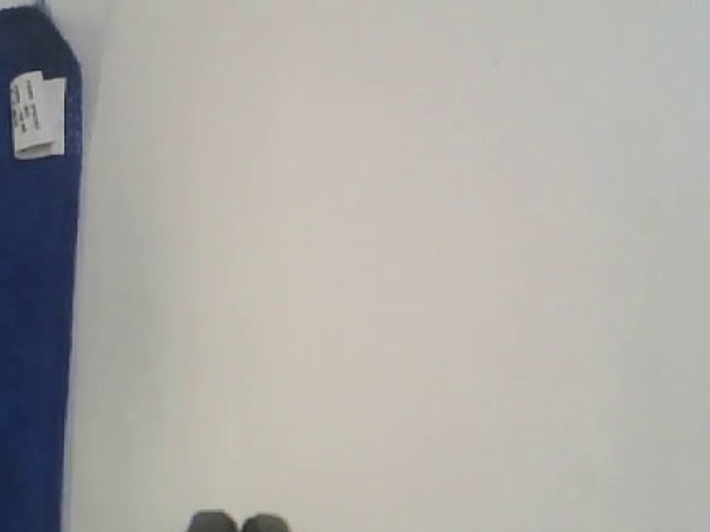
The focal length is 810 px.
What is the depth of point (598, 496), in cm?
20.7
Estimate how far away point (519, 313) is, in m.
0.220
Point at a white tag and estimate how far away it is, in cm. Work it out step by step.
Position in the image: (38, 98)
Edges: (38, 71), (38, 157)
Span in pixels = 157 - 71 = 86 px
Actual span: about 3.0 cm
Distance from the camera = focal length * actual span / span in pixels = 810 * 3.0 / 86 = 28.3 cm
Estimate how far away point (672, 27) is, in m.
0.220
